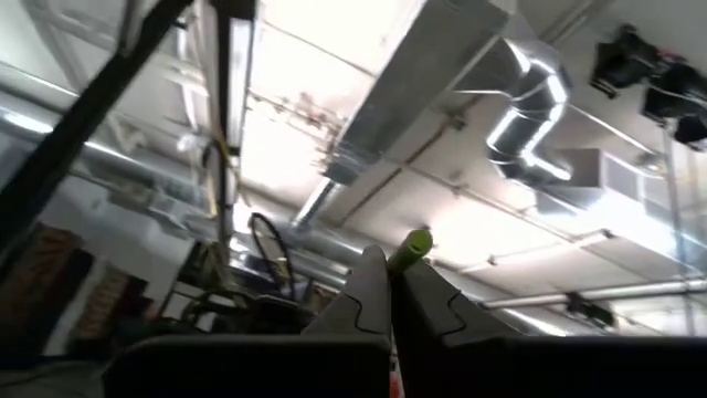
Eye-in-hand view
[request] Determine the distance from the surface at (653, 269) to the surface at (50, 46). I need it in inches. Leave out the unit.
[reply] 230.1
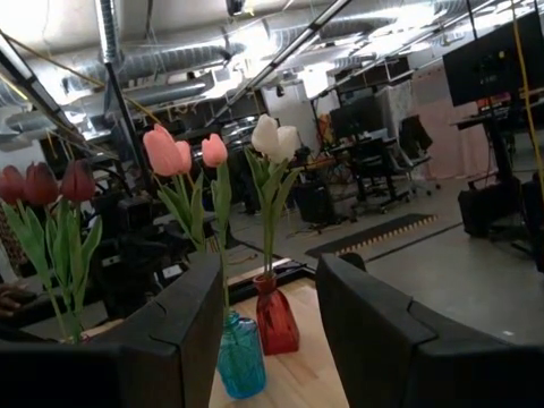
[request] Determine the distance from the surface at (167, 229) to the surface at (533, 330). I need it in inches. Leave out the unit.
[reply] 74.0
